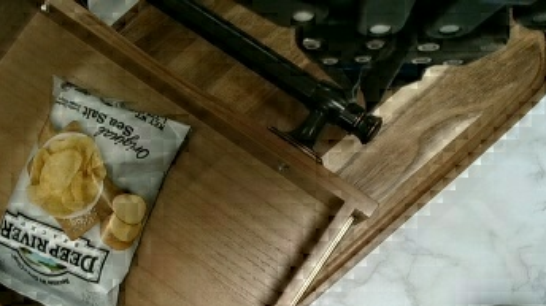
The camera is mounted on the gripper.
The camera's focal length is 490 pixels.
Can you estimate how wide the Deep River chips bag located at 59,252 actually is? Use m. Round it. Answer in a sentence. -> The true width of the Deep River chips bag located at 59,252 is 0.11 m.
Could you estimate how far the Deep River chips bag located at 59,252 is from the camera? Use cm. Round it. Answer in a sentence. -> The Deep River chips bag located at 59,252 is at a depth of 39 cm.
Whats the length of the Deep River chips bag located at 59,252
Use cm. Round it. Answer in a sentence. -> End to end, the Deep River chips bag located at 59,252 spans about 17 cm.
